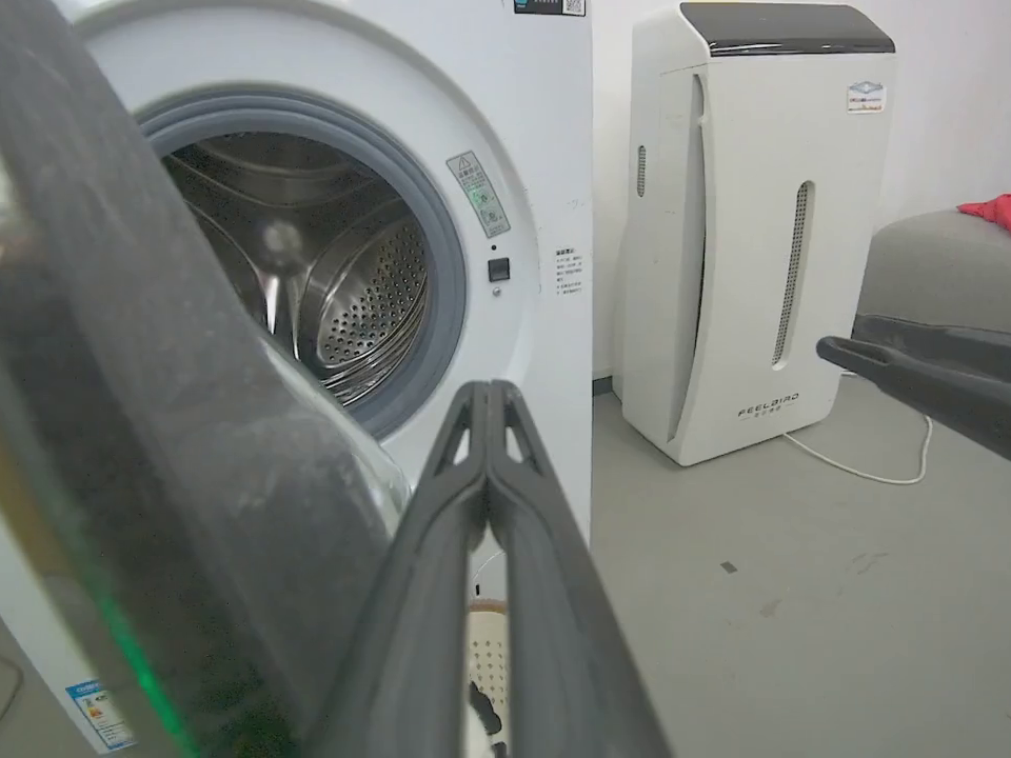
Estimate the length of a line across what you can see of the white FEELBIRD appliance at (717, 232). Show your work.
Physical size ≈ 40.8 cm
Edge pixels: (626, 226), (868, 242)
Size in the image = √((868 - 626)² + (242 - 226)²) = 243 px
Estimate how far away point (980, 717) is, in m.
0.523
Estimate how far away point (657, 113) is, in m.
0.772
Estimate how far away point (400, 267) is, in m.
0.791
